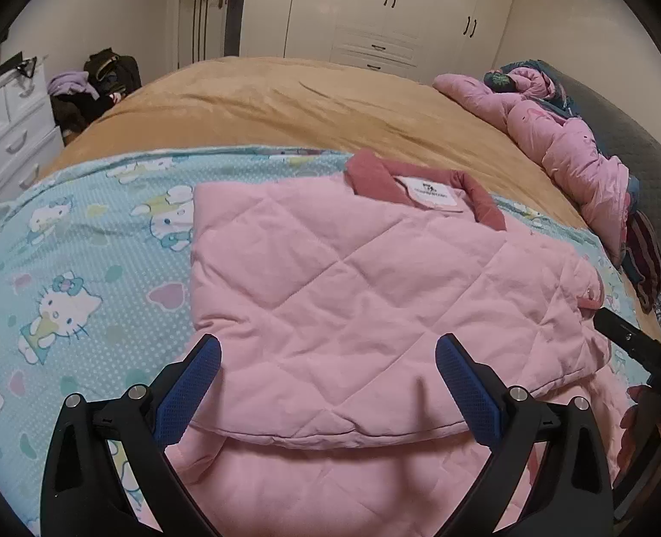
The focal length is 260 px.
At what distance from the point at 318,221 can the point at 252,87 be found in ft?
2.23

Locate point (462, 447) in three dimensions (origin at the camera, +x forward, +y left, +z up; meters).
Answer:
(0.141, -0.096, -0.129)

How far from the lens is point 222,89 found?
558mm

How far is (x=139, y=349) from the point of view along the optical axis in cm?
16.0

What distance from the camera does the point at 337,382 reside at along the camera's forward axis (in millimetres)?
122

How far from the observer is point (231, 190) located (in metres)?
0.19

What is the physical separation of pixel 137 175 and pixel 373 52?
7.627 feet

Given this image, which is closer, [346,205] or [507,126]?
[346,205]

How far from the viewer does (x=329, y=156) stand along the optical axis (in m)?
0.35

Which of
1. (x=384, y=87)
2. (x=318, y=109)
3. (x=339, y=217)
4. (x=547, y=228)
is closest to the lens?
(x=339, y=217)

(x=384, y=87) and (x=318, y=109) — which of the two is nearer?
(x=318, y=109)

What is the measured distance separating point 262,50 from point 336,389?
8.097ft

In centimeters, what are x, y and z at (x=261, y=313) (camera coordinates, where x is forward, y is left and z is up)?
(14.2, 3.8, -2.5)

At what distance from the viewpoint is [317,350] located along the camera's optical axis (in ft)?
0.44

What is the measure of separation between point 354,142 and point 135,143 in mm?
397

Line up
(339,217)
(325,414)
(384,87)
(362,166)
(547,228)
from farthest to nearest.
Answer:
(384,87), (547,228), (362,166), (339,217), (325,414)

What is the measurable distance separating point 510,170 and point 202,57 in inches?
111.08

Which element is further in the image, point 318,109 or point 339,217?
point 318,109

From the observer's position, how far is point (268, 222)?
173 millimetres

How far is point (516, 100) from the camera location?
0.80m

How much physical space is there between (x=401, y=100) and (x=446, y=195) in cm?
65.2

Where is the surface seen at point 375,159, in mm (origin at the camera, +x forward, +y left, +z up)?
(297, -54, 131)

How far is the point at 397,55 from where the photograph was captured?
5.589 feet
